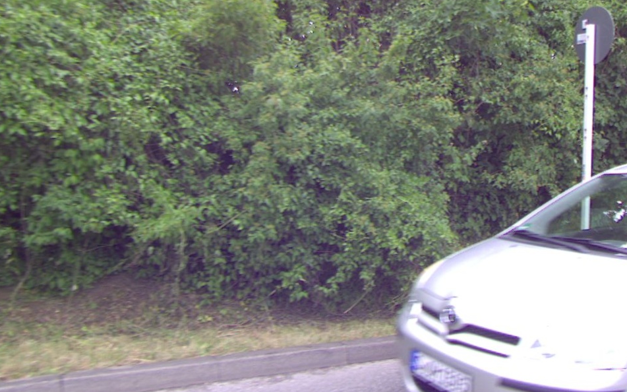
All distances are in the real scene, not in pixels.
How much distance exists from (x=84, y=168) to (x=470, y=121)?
473 cm

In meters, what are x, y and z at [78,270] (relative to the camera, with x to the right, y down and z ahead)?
(-2.17, 0.66, 6.11)

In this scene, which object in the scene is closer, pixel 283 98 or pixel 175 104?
pixel 283 98

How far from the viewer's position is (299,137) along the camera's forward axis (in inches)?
223

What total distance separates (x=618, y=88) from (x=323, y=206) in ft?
17.7

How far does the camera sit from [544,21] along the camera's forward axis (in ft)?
28.6

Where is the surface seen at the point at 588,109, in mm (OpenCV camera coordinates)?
(3682, -1110, 8546)

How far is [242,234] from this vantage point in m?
6.20

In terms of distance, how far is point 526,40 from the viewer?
8.41 m

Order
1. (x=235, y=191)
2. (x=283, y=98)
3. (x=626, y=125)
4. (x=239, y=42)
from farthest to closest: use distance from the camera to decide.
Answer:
(x=626, y=125), (x=239, y=42), (x=235, y=191), (x=283, y=98)

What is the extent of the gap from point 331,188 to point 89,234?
236 cm

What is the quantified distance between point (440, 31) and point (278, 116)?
100.0 inches

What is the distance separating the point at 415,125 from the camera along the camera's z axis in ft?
22.8

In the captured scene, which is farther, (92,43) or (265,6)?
(265,6)

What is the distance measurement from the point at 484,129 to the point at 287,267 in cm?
345

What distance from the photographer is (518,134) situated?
8345 mm

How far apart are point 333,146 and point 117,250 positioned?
2.36 meters

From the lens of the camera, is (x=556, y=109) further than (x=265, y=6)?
Yes

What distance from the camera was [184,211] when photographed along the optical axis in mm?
5468

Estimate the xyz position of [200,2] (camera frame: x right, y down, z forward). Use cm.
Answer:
(-110, -182, 630)

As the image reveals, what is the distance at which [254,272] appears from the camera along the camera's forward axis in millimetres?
6712

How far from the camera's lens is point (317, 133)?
6.05 meters

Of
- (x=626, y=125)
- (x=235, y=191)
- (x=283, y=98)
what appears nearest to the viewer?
(x=283, y=98)
